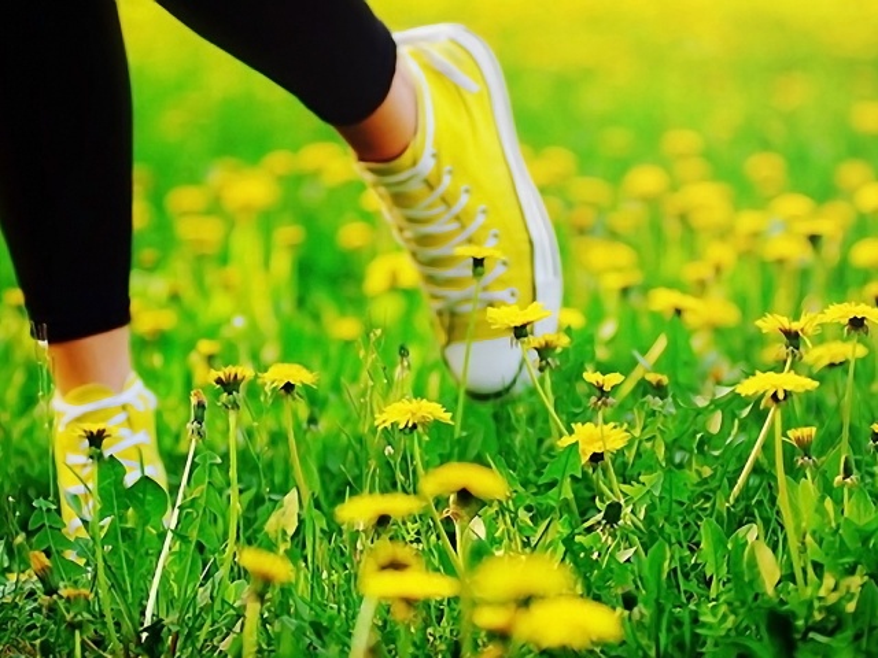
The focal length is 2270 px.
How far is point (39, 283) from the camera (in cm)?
122.6
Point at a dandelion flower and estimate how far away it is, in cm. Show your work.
Position in the image: (568, 624)
Edges: (515, 624), (620, 624)
Apparent size = 620 - 515 = 105 px
True size ≈ 4.7 cm
Distance = focal length × true size / apparent size = 2270 × 4.7 / 105 = 101.6 cm
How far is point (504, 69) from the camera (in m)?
1.34
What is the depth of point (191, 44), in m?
1.28
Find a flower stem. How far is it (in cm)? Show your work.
Position in the image: (168, 536)
Edges: (143, 635), (195, 435)
Apparent size = √((195 - 143)² + (635 - 435)²) = 207 px
True size ≈ 9.9 cm
Distance = focal length × true size / apparent size = 2270 × 9.9 / 207 = 108.6 cm
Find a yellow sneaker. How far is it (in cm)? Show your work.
Position in the image: (469, 203)
Edges: (439, 25), (502, 392)
Apparent size = √((502 - 439)² + (392 - 25)²) = 372 px
True size ≈ 21.8 cm
Distance = focal length × true size / apparent size = 2270 × 21.8 / 372 = 133.0 cm
